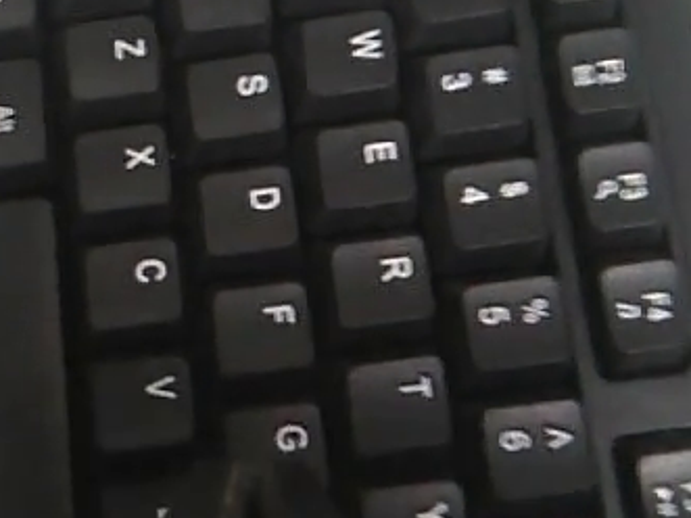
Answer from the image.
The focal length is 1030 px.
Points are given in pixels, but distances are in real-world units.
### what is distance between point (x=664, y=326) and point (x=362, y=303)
~44 millimetres.

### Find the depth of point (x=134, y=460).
~149 millimetres.

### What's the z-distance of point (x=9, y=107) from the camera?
~162 millimetres.

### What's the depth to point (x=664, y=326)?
~158 millimetres.

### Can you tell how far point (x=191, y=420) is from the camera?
~150 millimetres.

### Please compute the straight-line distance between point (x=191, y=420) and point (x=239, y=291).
~21 millimetres.

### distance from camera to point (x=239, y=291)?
~155 millimetres.

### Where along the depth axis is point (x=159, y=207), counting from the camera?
~159 millimetres.

